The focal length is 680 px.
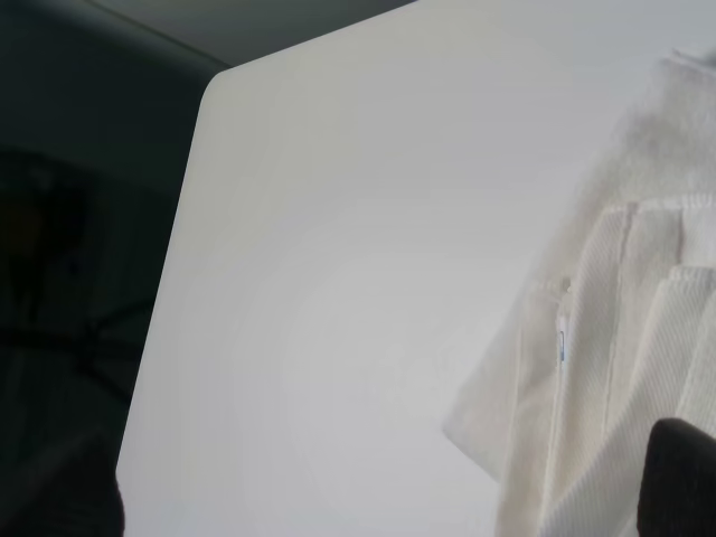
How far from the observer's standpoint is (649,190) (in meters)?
0.28

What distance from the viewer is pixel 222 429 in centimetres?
50.1

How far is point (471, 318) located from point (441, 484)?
0.08m

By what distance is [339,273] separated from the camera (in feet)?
1.39

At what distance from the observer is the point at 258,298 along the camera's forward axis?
1.613 feet

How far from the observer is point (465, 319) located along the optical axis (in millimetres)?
341

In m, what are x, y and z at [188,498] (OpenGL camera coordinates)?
(-0.130, -0.173, -0.520)

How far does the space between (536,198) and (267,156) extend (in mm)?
253

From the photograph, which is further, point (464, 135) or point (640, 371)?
point (464, 135)

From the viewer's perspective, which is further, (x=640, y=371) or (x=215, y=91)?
(x=215, y=91)

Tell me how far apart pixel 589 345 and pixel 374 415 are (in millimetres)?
140

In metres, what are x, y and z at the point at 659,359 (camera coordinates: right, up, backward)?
(0.112, -0.033, -0.257)

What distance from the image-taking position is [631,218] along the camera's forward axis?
0.927 feet

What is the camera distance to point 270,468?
44.7 centimetres

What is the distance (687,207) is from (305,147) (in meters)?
0.28

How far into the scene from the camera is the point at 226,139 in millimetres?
571

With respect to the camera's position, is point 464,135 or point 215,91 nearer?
point 464,135
